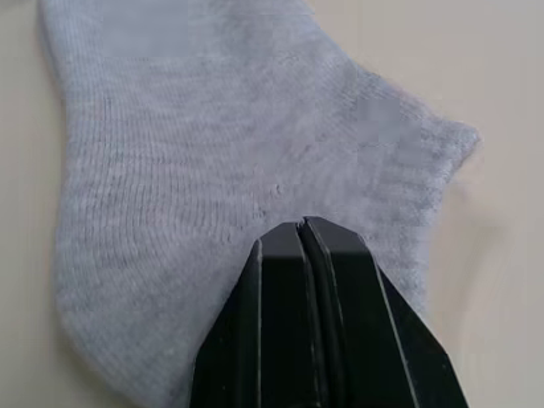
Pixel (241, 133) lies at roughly 12 centimeters from the camera.
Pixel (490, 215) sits 11 centimeters from the camera.
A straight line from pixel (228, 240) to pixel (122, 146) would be 3 centimeters long.
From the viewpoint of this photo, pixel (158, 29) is 15 centimeters away.
